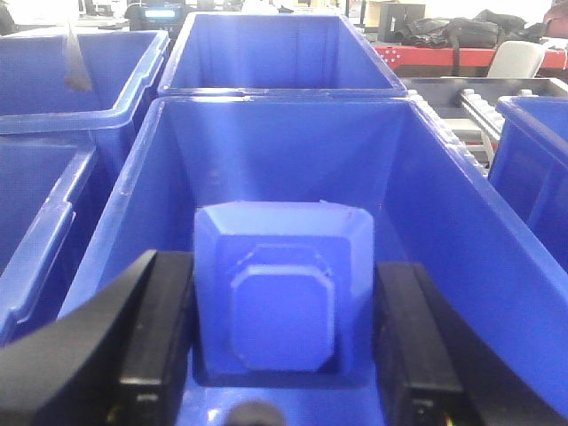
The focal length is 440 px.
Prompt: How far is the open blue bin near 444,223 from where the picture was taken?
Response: 47.3 cm

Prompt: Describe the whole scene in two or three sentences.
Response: Several blue bins with smooth rims fill most of the view, and I am holding a shiny blue object between two dark fingers above the one in the middle. On the right, a metal rail with a row of rollers runs between the bins. Some dark items and a pale object can be seen in the background at the top right.

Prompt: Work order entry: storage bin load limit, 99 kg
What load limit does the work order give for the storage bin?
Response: The load limit given is 99 kg.

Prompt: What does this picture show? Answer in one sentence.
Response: My dark gripper fingers are holding a blurry, glossy blue object with rounded corners over an open blue bin.

